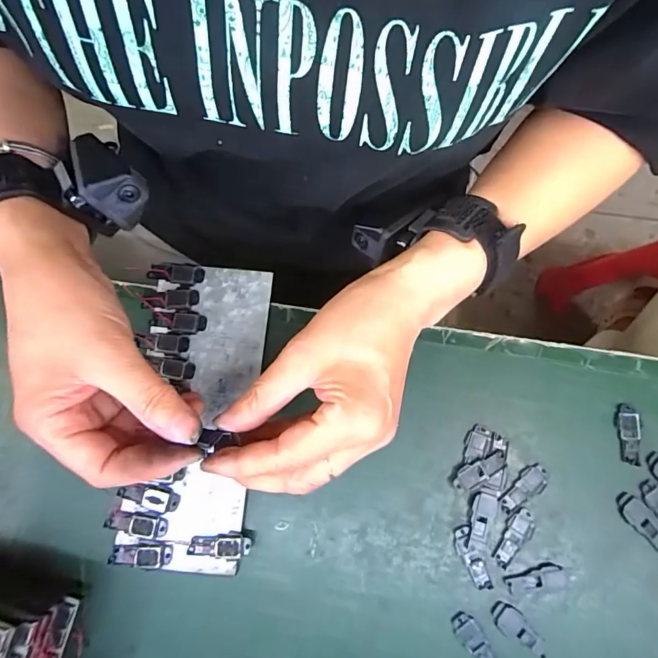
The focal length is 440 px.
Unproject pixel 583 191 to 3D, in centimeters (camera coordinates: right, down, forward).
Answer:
(16.1, -8.7, 28.1)

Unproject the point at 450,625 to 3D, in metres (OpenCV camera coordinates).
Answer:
(0.078, 0.190, 0.285)

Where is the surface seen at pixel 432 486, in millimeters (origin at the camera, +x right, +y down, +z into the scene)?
(70, 106, 300)

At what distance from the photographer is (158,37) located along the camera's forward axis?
195 millimetres

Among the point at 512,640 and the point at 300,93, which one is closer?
the point at 300,93

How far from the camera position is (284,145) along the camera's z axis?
0.241m

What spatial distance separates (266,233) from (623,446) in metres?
0.331

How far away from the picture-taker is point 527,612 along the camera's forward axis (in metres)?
0.285

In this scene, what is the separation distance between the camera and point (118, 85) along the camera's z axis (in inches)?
8.45

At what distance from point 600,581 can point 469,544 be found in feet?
0.286

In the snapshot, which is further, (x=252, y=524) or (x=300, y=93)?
(x=252, y=524)

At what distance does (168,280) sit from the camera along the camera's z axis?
32.0 cm

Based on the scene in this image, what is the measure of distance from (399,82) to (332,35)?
34 mm

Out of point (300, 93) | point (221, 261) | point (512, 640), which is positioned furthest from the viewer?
point (221, 261)

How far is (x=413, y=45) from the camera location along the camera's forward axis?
18.2 cm

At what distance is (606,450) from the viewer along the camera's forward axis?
0.304m

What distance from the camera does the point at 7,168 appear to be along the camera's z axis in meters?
0.235

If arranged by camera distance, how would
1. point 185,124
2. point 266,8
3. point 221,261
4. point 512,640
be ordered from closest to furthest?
point 266,8 → point 185,124 → point 512,640 → point 221,261

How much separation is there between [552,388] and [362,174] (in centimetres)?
19.8

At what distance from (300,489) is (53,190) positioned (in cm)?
21.2

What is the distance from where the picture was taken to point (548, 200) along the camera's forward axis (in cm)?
28.1

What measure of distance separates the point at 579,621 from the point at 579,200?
0.269 metres
